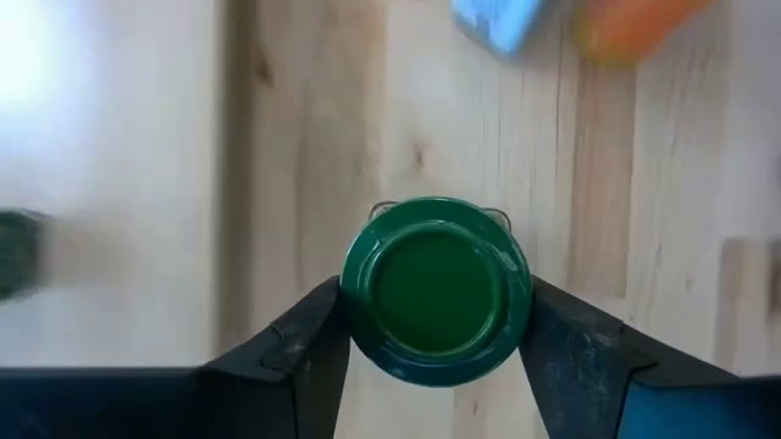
1. check: width of the green-capped jar < 9 cm?
yep
